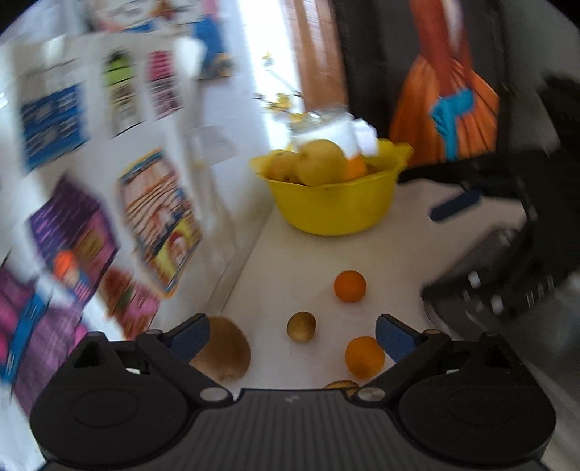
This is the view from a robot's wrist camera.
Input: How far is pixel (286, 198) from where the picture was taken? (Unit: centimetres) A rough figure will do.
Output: 32
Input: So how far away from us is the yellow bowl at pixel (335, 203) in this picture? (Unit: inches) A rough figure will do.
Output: 12
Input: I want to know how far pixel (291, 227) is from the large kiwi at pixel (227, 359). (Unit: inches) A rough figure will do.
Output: 9
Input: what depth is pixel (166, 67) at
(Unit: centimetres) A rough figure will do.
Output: 18
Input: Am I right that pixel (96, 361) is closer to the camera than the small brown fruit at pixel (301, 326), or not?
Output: yes
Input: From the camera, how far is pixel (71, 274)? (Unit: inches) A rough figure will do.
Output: 5
